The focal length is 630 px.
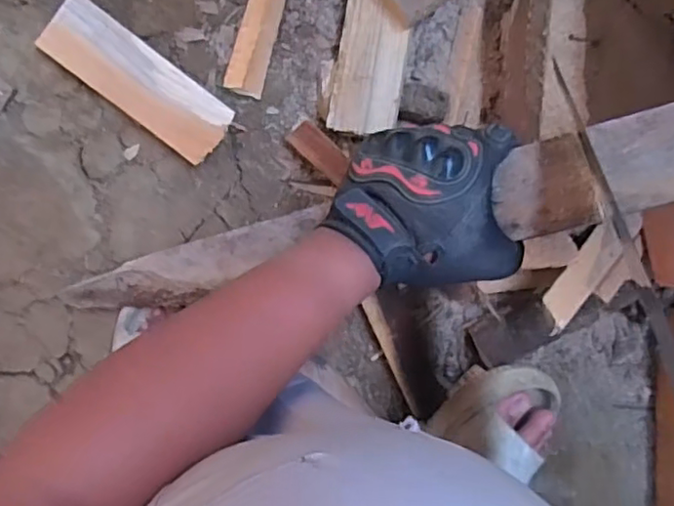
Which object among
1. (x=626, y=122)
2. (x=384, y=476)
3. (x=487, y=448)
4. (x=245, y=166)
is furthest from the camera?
(x=245, y=166)

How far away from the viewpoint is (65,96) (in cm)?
55.7

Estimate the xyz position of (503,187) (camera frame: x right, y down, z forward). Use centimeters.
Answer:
(11.3, -4.5, 43.6)

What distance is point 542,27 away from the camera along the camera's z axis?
521 mm

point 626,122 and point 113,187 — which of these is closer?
point 626,122

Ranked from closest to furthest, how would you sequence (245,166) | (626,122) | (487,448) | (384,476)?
(384,476) → (626,122) → (487,448) → (245,166)

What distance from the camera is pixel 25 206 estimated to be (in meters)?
0.556

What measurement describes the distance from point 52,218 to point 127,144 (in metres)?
0.097

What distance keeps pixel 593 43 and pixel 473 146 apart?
17.7 cm

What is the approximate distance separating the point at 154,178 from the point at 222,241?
0.394 feet

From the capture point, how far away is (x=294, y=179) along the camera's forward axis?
23.43 inches

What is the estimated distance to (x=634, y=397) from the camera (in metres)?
0.660

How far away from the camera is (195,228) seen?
1.923 ft

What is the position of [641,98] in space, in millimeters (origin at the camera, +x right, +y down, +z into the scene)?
(223, -114, 475)

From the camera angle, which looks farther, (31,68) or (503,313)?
(503,313)

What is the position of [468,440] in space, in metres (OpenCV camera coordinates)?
(0.111, 0.159, 0.544)

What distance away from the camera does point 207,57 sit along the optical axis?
0.570 metres

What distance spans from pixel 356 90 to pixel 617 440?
44.0 cm

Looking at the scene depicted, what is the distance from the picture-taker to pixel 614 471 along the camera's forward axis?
0.657m

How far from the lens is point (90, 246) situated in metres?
0.568

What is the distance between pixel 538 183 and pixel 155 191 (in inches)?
13.24

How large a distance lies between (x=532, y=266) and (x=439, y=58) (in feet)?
0.706

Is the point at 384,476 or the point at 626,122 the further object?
the point at 626,122
